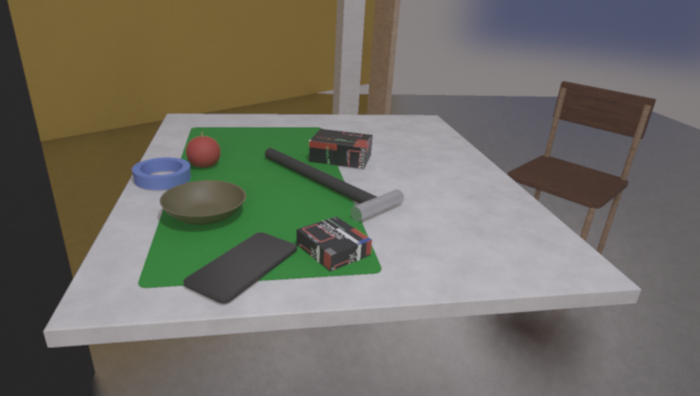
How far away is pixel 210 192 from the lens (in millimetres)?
832

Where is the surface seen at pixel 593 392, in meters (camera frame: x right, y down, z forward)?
(0.857, 0.685, 1.690)

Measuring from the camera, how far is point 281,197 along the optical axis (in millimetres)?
869

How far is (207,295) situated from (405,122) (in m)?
0.886

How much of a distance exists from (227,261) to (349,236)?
176 mm

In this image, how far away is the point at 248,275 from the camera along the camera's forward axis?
634 millimetres

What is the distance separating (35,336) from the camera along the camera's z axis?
1.223 meters

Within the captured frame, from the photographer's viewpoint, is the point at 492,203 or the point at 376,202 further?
the point at 492,203

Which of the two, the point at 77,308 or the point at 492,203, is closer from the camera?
the point at 77,308

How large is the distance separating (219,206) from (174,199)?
72mm

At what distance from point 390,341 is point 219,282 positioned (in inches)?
53.70

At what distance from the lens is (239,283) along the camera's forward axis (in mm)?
618

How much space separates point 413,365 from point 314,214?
1.142 m

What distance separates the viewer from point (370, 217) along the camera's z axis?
0.824 metres

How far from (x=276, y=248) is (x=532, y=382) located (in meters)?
1.399

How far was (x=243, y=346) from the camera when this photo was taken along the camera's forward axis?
1.795m

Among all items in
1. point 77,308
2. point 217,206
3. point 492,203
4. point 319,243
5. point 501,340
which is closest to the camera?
point 77,308

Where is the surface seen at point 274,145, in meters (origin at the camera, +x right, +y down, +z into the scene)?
(-0.175, -0.121, 1.111)

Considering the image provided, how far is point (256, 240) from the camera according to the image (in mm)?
715

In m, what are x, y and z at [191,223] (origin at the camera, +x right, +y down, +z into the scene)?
(-0.245, 0.040, 0.743)

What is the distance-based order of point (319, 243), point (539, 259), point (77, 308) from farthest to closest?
point (539, 259)
point (319, 243)
point (77, 308)

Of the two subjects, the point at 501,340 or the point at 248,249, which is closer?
the point at 248,249

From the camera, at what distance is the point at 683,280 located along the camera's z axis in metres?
2.370
